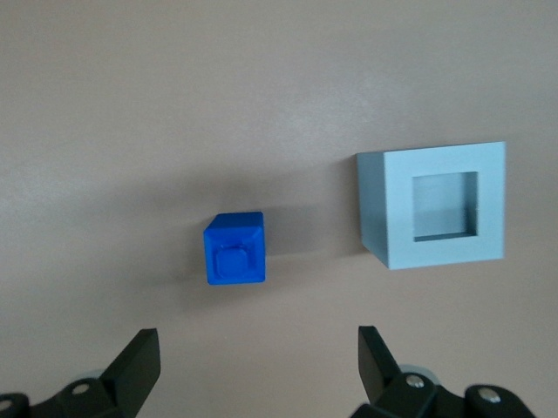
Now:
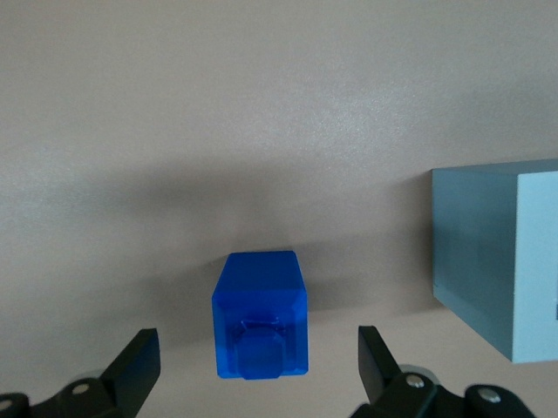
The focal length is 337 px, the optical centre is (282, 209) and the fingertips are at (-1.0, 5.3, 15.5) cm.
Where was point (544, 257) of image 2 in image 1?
[404, 203]
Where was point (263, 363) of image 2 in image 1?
[234, 268]
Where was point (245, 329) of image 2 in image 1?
[223, 248]
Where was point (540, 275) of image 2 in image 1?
[402, 214]
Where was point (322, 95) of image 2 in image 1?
[278, 103]
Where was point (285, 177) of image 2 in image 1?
[254, 160]
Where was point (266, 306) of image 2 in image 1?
[236, 236]
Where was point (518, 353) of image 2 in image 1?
[392, 263]
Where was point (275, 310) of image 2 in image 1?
[242, 238]
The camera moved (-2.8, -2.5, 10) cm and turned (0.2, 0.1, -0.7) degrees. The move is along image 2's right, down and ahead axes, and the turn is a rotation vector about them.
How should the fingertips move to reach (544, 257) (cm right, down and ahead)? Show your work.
Same point in image 1: (404, 203)
Lens distortion: small
With the camera's turn undone = (404, 203) rotated by (-0.2, -0.1, 0.7) degrees = (403, 206)
Parallax in x = 403 - 544 = -141 px
Pixels from centre = 403 - 282 = 121 px
Depth = (focal length * move right - pixels from centre * move ahead) / parallax = (337 * (-2.8) - 121 * 10) / (-141) = (-943.6 - 1210) / (-141) = -2153.6 / (-141) = 15.3 cm
Right of the camera ~ 12.1 cm
Down from the camera ~ 2.2 cm
From the fingertips = (right, down, depth) - fingertips = (12.1, 2.2, 15.3) - (-1.0, 5.3, 15.5) = (13.1, -3.1, -0.2) cm
Between the fingers? no
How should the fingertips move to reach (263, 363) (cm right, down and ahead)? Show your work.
Same point in image 1: (234, 268)
Lens distortion: small
With the camera's turn undone = (234, 268) rotated by (-0.2, -0.1, 0.7) degrees = (233, 269)
Parallax in y = 269 - 363 = -94 px
Pixels from centre = 269 - 209 = 60 px
Depth = (focal length * move down - pixels from centre * move ahead) / parallax = (337 * (-2.5) - 60 * 10) / (-94) = (-842.5 - 600) / (-94) = -1442.5 / (-94) = 15.3 cm
Right of the camera = (x - centre x) * depth / focal length = (263 - 282) * 15.3 / 337 = -0.9 cm
Down from the camera = (y - centre y) * depth / focal length = (363 - 209) * 15.3 / 337 = 7.0 cm
From the fingertips = (right, down, depth) - fingertips = (-0.9, 7.0, 15.3) - (-1.0, 5.3, 15.5) = (0.1, 1.7, -0.2) cm
Between the fingers? maybe
